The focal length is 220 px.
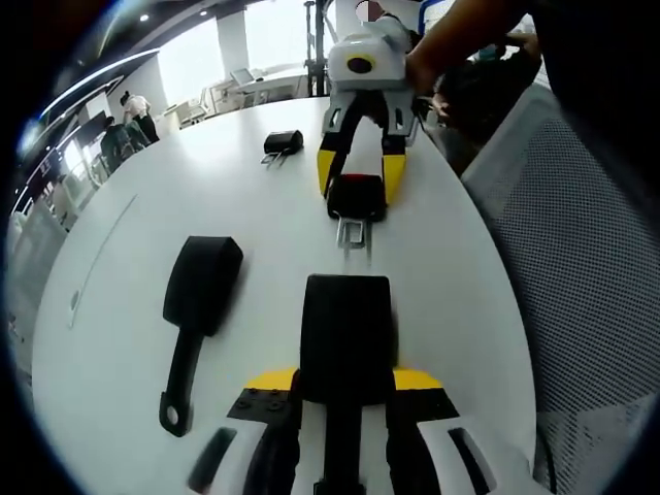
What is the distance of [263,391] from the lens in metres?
0.077

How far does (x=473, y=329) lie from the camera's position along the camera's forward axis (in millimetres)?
131

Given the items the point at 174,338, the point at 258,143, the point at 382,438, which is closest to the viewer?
the point at 382,438

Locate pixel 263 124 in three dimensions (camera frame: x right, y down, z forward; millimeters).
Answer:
(-167, -302, 382)

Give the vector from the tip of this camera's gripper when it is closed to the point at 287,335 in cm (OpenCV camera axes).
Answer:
(-3.8, -1.2, 1.9)

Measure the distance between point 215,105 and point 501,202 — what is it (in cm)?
507.3

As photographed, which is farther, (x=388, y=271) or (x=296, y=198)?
(x=296, y=198)

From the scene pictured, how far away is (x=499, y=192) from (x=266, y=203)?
0.264 m

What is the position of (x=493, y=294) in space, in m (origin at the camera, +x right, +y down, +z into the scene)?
(0.124, 0.025, 0.146)

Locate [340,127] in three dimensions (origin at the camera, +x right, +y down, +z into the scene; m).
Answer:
(0.000, -0.142, 0.195)

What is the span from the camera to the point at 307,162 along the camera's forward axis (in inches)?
10.11

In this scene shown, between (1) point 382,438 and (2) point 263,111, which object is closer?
(1) point 382,438

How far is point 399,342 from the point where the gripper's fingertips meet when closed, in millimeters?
38

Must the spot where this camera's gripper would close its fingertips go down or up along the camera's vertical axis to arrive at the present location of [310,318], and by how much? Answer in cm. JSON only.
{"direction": "up", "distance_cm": 3.1}

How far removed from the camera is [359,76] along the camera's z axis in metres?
0.155

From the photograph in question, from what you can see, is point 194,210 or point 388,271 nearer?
point 388,271

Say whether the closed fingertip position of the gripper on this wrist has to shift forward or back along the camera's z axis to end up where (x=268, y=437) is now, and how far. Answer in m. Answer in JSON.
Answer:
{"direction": "back", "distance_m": 0.066}

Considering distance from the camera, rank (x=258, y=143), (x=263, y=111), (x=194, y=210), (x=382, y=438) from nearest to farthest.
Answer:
(x=382, y=438) → (x=194, y=210) → (x=258, y=143) → (x=263, y=111)

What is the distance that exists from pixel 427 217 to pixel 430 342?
12.0 cm

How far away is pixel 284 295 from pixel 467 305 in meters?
0.136

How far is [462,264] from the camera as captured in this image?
0.534 ft

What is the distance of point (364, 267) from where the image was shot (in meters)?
0.163

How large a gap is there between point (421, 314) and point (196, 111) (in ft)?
16.352

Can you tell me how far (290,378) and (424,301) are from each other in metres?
0.104

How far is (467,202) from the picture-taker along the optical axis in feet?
0.691

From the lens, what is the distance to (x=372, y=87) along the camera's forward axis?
16.9cm

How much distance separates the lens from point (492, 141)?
195 millimetres
